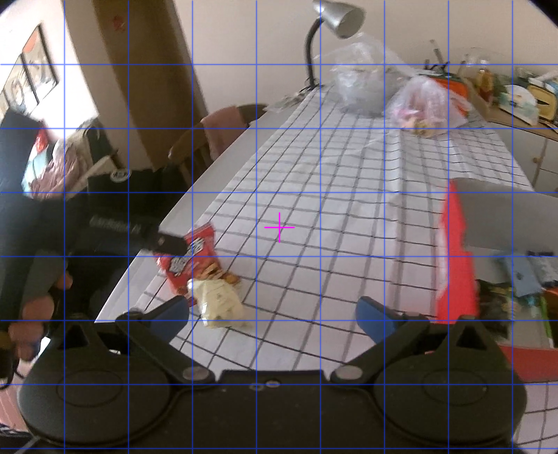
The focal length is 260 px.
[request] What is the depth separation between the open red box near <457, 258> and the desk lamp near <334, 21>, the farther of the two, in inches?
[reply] 14.2
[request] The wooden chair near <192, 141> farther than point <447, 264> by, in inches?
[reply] 23.1
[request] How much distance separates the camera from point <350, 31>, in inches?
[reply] 24.6
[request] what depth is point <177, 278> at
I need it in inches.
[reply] 13.0
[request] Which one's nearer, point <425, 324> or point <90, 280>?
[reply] point <425, 324>
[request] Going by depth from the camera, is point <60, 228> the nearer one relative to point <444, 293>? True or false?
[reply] True.
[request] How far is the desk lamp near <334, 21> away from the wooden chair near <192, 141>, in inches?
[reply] 24.6
